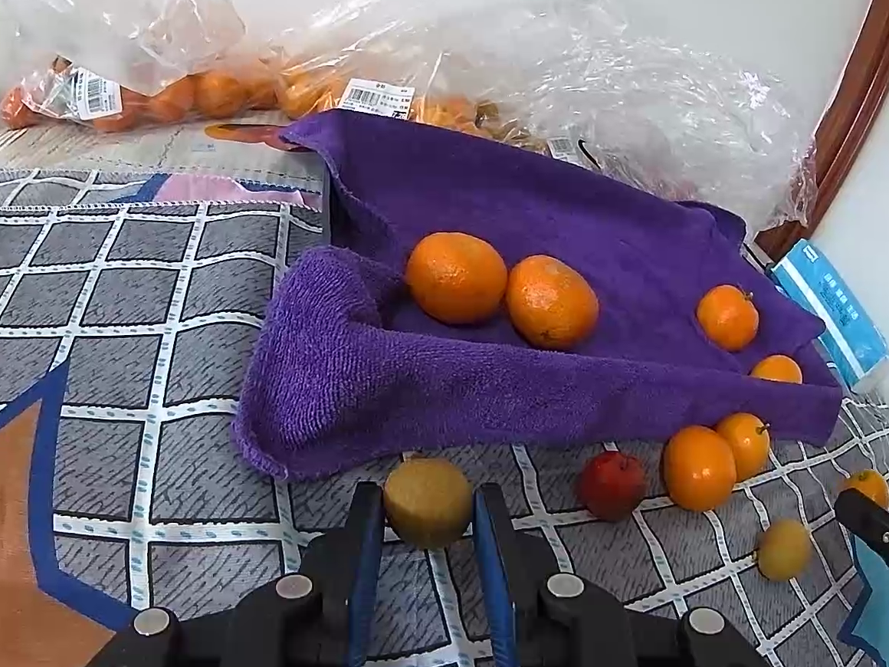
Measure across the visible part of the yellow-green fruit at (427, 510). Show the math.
Physical span ≈ 2.3 cm
Edges: (427, 458), (427, 548)
Span in the image = 548 − 458 = 90 px
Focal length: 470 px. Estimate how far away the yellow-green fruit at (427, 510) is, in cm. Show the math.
Distance = focal length × physical span / span in the image = 470 × 2.3 / 90 = 12.0 cm
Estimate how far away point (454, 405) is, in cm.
14.2
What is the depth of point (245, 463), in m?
0.124
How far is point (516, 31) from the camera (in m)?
0.319
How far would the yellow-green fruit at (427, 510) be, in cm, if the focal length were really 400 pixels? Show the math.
Distance = focal length × physical span / span in the image = 400 × 2.3 / 90 = 10.2 cm
